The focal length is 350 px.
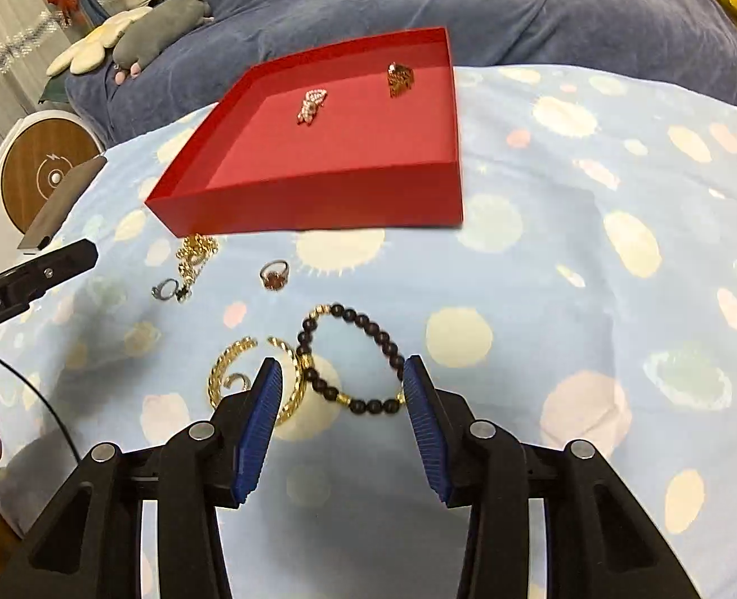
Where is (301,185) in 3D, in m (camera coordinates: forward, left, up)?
(0.192, 0.039, 0.066)

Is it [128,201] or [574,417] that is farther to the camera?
[128,201]

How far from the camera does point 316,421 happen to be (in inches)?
6.55

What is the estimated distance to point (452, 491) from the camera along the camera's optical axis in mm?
68

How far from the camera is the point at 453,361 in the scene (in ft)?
0.55

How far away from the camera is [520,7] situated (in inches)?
19.05

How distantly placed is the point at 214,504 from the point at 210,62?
1009mm

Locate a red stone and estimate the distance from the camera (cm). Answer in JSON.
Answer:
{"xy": [273, 276], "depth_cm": 21.9}

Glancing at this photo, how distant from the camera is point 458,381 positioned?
0.16m

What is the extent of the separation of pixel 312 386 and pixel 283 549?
89mm

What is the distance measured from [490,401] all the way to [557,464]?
0.08 m

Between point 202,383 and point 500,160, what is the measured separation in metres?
0.25

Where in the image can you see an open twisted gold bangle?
(250,376)

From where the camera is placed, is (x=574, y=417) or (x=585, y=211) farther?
(x=585, y=211)

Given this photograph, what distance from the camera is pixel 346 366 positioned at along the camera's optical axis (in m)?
0.18

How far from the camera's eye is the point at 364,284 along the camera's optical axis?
0.20 meters

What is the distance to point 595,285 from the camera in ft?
0.54

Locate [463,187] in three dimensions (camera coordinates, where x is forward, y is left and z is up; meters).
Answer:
(0.222, -0.066, 0.075)

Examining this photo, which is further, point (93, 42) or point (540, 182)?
point (93, 42)
